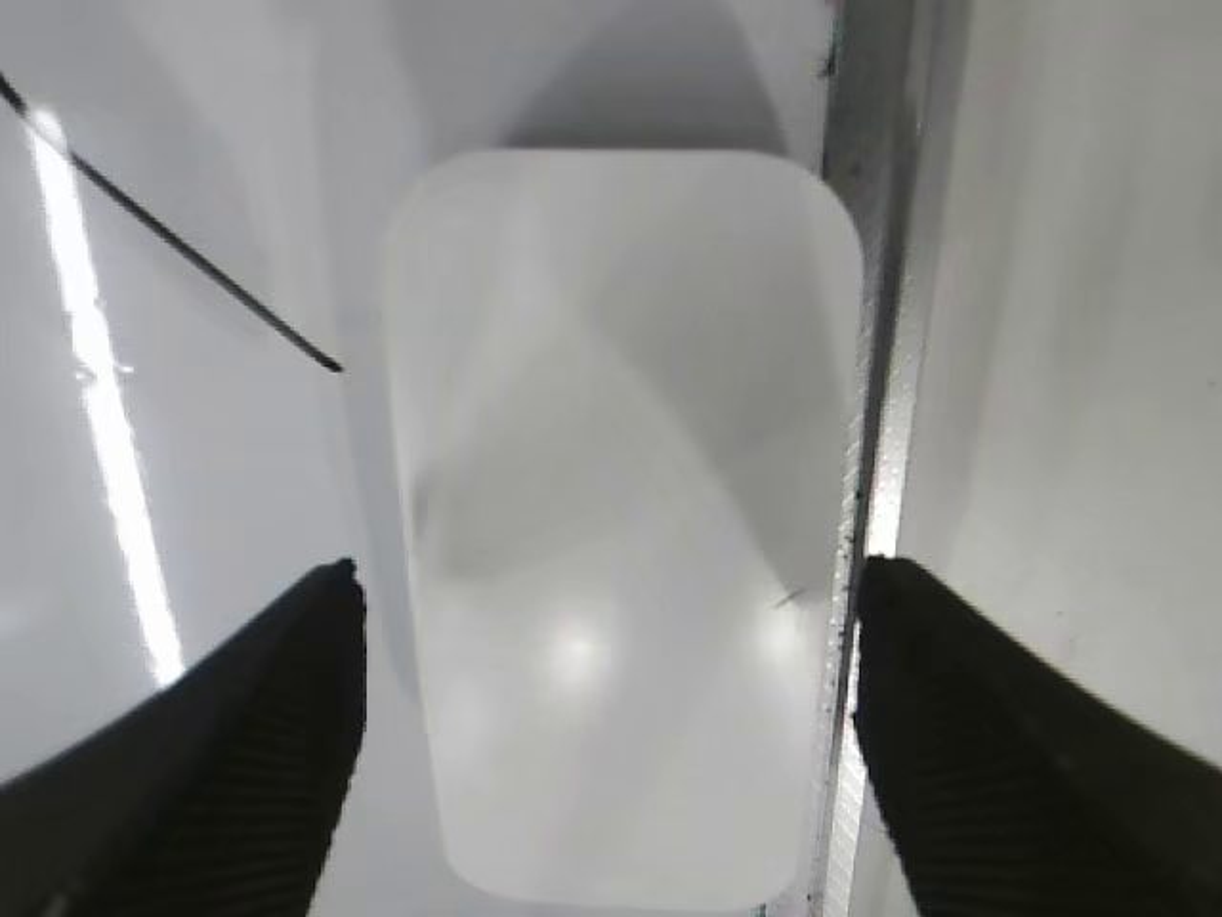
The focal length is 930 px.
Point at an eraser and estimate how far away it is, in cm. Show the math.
Location: (623, 518)
Edge pixels: (408, 522), (837, 534)
Apparent size = √((837 - 408)² + (534 - 522)²) = 429 px
Physical size ≈ 6.4 cm
Depth = focal length · physical size / apparent size = 930 · 6.4 / 429 = 13.9 cm
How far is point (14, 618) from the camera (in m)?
0.188
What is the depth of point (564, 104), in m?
0.138
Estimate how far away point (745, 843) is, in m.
0.162
